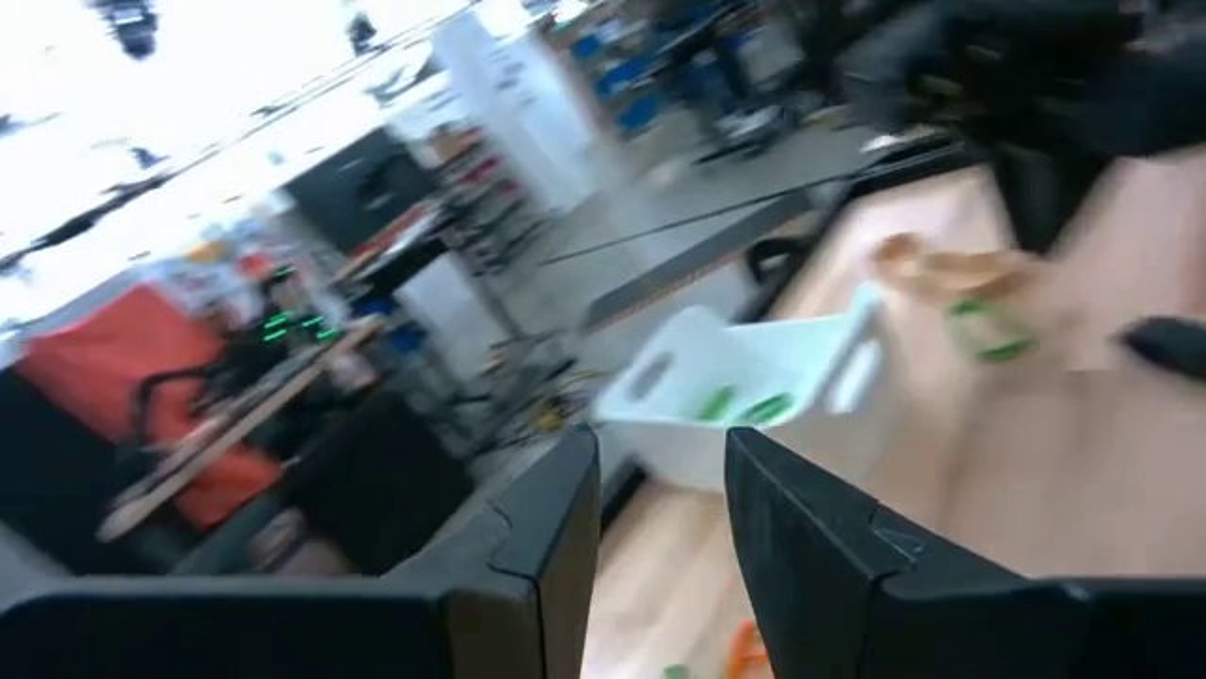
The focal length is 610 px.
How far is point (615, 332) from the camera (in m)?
3.239
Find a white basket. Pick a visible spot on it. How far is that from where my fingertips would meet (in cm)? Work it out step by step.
Where the fingertips would meet: at (664, 452), depth ≈ 11.0 cm
White basket: at (784, 351), depth ≈ 48.1 cm
Forward = object depth - fingertip depth = 48.1 - 11.0 = 37.1 cm
Right of the fingertips ≈ 12.9 cm
Down from the fingertips ≈ -1.4 cm
Straight-line distance = sqrt(forward^2 + right^2 + down^2) = sqrt(37.1^2 + 12.9^2 + (-1.4)^2) = 39.3 cm
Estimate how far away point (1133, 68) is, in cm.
20.7
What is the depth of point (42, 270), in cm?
317.6
